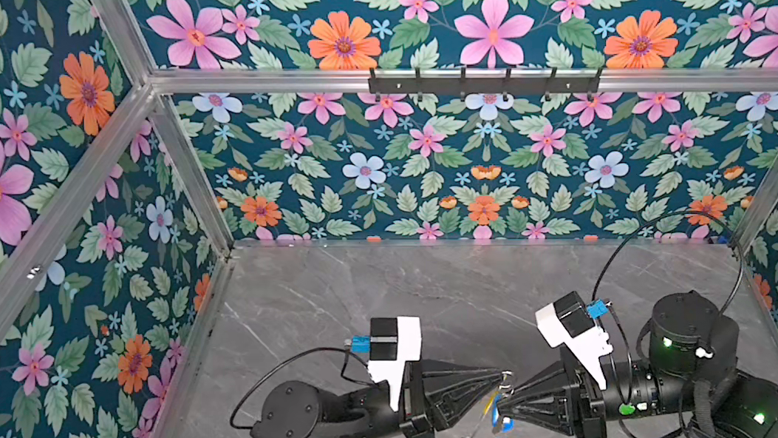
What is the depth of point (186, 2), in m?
0.861
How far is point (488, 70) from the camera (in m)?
0.961
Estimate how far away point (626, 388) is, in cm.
52.3
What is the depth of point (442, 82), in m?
0.935
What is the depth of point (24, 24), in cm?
70.8
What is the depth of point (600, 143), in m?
1.080
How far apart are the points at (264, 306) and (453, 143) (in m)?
0.514
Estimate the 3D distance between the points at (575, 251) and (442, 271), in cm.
30.8
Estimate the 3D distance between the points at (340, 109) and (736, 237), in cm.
91.3
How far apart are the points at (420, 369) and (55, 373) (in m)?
0.585
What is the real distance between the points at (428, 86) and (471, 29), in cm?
11.4
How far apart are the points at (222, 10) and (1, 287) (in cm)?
52.5
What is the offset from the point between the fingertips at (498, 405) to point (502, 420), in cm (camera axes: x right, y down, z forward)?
0.6, 1.9, 1.1
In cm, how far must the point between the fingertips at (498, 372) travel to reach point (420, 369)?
7.8
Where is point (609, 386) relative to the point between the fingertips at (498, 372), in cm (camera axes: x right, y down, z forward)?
10.7, 1.1, -2.1
